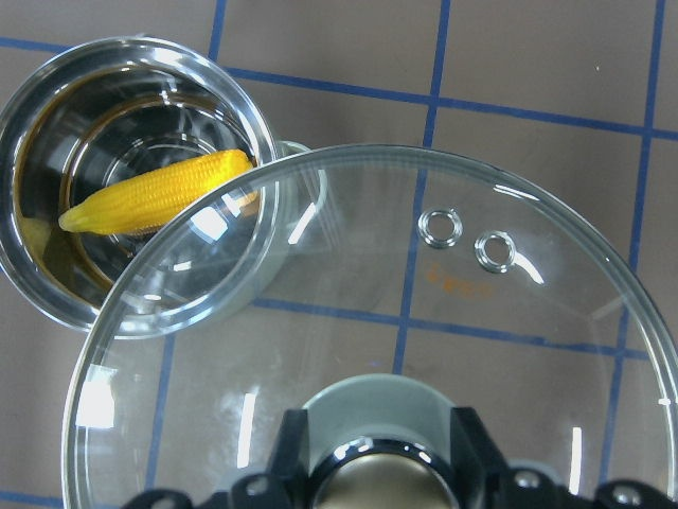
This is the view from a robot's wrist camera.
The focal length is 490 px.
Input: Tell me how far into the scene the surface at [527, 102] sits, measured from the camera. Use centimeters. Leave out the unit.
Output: 52.5
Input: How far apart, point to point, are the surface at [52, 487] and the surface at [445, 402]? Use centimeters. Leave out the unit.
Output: 53.3
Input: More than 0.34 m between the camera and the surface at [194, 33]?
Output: Yep
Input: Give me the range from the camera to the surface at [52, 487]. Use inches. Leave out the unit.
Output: 20.2
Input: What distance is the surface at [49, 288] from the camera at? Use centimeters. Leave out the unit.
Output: 39.1
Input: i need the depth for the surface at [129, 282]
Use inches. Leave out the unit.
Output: 8.2
